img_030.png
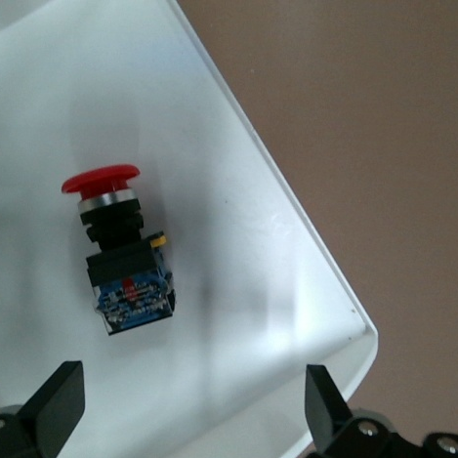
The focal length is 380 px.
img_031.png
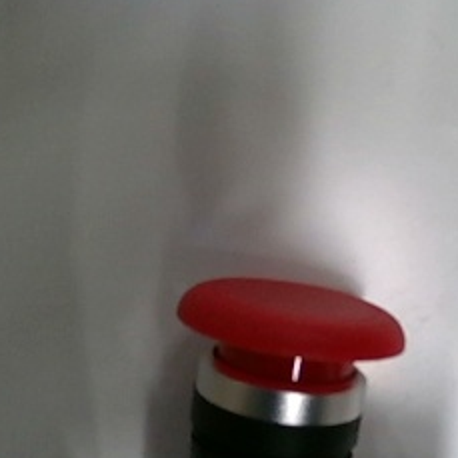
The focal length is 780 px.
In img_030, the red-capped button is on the left.
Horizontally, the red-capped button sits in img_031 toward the right.
